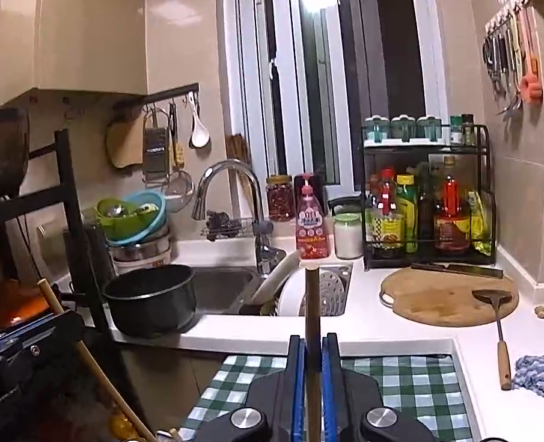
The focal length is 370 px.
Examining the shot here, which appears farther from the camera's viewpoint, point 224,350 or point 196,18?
point 196,18

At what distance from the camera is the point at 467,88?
3.418ft

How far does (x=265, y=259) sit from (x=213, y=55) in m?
0.764

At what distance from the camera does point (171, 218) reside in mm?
1400

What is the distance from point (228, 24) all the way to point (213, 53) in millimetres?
152

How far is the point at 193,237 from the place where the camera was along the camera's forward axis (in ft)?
4.644

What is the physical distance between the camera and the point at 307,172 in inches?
53.63

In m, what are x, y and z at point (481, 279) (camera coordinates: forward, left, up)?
(0.836, -0.538, -0.143)

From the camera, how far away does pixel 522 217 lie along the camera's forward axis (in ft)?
2.513

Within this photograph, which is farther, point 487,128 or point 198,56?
point 198,56

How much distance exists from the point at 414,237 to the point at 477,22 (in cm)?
76.1

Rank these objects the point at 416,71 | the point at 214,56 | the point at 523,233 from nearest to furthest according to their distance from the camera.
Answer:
the point at 523,233
the point at 416,71
the point at 214,56

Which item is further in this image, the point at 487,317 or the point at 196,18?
the point at 196,18

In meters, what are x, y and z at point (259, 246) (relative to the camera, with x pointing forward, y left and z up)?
(1.182, 0.041, -0.080)

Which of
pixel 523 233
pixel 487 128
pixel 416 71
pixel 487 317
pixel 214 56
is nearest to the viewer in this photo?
pixel 487 317

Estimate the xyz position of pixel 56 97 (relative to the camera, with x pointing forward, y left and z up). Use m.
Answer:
(1.106, 0.777, 0.452)

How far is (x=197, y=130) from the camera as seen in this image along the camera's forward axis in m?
1.303

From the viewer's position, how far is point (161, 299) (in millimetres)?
762

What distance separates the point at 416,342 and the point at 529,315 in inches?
11.32

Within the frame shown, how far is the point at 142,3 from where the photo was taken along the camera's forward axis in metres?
1.246

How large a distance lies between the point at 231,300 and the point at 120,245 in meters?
0.474

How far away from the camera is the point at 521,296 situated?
73.5 centimetres

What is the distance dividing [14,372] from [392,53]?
134.5cm
